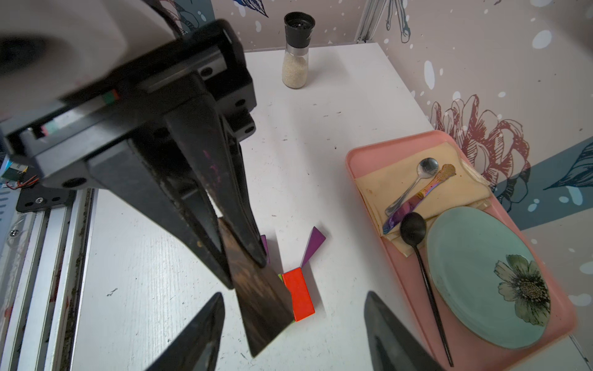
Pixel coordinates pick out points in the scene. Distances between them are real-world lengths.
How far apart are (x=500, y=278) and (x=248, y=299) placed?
0.452m

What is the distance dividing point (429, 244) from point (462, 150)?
253 mm

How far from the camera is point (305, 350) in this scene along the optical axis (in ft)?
0.954

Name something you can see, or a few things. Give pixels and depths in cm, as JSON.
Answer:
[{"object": "pink tray", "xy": [368, 154], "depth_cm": 44.3}]

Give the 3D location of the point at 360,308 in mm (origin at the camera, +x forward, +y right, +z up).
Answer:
(320, 101, -179)

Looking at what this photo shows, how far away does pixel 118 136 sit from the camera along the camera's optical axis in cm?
8.1

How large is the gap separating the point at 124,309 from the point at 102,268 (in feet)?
0.225

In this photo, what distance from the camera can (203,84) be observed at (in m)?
0.090

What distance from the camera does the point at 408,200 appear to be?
39.9 centimetres

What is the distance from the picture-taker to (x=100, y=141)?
8.1 cm

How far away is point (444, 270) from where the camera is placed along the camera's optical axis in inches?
13.53

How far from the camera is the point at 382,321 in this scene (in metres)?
0.076

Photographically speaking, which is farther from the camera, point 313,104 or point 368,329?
point 313,104

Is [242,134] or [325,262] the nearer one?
[242,134]

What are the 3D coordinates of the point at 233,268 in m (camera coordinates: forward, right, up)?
(0.099, -0.030, -0.038)

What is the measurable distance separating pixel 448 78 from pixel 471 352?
0.492 m

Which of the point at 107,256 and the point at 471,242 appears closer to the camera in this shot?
the point at 107,256

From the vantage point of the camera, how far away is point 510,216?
15.97 inches
